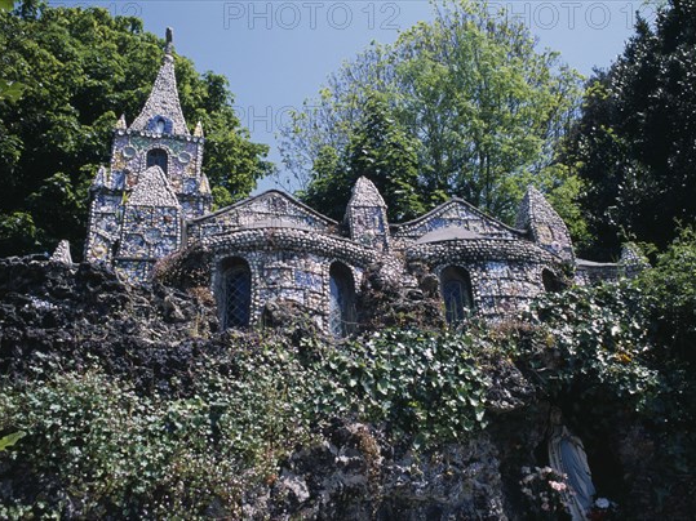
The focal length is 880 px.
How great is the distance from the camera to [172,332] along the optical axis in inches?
447

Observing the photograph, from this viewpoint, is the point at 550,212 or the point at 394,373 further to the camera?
the point at 550,212

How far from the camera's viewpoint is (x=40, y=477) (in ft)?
29.5

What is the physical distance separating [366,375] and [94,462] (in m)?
3.48

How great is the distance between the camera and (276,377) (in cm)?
1086

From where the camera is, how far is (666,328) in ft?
42.2

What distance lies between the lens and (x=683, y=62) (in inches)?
916

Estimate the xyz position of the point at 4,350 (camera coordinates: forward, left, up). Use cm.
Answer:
(997, 388, -101)

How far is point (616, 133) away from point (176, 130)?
12930 mm

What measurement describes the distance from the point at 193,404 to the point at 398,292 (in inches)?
210

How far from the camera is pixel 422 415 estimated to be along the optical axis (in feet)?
35.6

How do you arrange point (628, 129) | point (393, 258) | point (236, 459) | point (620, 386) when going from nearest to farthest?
point (236, 459), point (620, 386), point (393, 258), point (628, 129)

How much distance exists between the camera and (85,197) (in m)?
25.4

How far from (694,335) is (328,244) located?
6.35 m

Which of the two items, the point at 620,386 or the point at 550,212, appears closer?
the point at 620,386

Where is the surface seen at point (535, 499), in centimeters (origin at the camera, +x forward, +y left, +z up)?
(1120, -238, -304)

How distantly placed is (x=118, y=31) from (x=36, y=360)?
2642 cm

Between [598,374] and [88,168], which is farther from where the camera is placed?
[88,168]

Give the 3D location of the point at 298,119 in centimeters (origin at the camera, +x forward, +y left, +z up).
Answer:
(3232, 180, 518)

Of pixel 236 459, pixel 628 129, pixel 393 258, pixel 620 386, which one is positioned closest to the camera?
pixel 236 459

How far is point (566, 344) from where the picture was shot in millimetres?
12142

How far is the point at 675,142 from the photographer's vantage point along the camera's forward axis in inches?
887

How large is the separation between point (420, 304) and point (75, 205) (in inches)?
579
